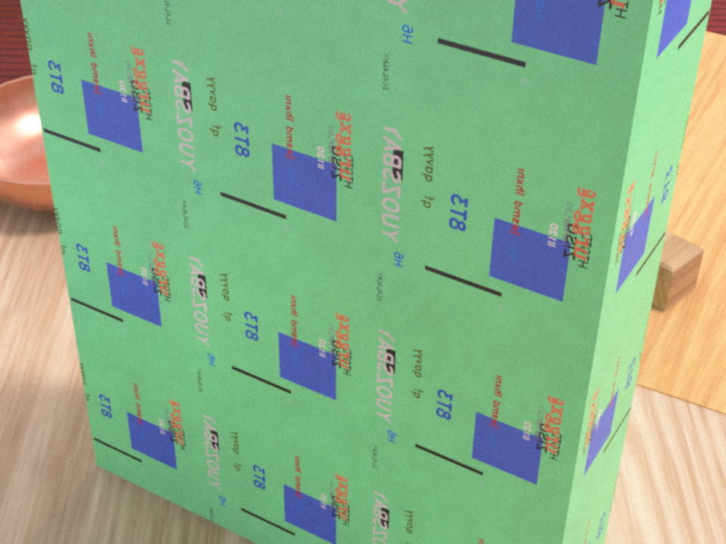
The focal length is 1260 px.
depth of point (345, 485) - 45.8 cm.
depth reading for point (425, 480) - 43.3 cm.
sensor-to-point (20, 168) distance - 72.2 cm.
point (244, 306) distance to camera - 43.4 cm.
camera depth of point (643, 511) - 52.8 cm.
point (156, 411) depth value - 49.7 cm.
